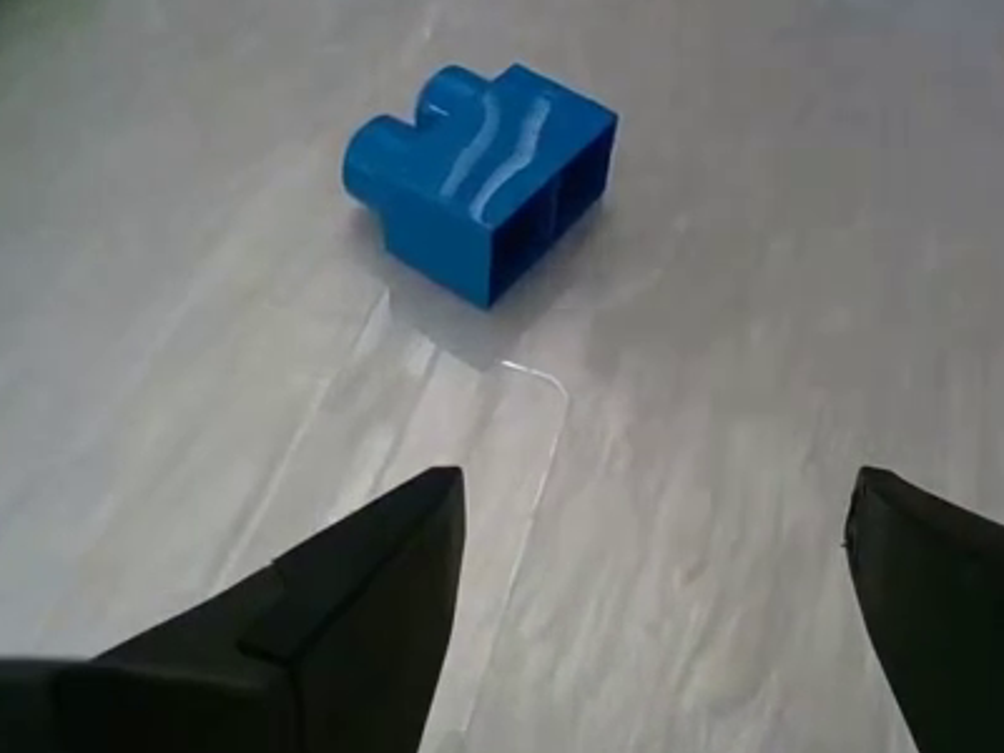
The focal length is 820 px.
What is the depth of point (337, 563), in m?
0.076
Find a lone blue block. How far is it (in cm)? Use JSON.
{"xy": [483, 171], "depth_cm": 21.3}
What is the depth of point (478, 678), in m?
0.168
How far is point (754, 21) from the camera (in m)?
0.325
